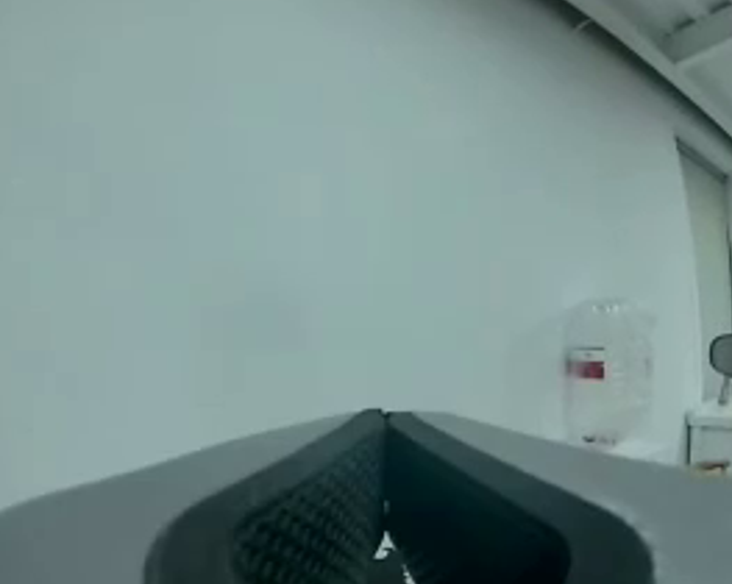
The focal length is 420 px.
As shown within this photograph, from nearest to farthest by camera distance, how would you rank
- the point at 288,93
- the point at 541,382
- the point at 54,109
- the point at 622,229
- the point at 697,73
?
the point at 54,109 → the point at 288,93 → the point at 541,382 → the point at 622,229 → the point at 697,73

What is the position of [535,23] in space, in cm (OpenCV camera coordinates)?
(75.2, -115.0, 150.8)

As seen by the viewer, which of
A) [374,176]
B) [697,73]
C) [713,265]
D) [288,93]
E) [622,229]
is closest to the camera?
[288,93]

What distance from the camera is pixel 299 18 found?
3.237ft

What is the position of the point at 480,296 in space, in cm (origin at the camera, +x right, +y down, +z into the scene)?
(32.9, 1.7, 120.1)

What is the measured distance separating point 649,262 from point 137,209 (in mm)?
2005

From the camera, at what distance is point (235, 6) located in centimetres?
90.3

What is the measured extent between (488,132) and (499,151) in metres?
0.076

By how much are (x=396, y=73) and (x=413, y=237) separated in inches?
19.71

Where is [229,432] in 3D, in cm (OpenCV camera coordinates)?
(-28.2, 29.9, 86.4)

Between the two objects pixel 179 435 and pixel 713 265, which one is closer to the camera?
pixel 179 435

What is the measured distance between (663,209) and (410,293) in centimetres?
165.8

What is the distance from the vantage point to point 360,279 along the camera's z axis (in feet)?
3.374

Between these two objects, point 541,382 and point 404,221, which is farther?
point 541,382

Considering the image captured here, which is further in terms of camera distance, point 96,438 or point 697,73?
point 697,73

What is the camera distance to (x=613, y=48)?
1.845 m

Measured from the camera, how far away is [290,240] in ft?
3.119

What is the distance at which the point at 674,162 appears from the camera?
2.015m

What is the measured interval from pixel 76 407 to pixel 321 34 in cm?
107.8

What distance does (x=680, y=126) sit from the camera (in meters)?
2.202

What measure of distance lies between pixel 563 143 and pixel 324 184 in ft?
3.454

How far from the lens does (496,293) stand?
1.234 meters

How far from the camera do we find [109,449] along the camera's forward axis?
2.468 ft
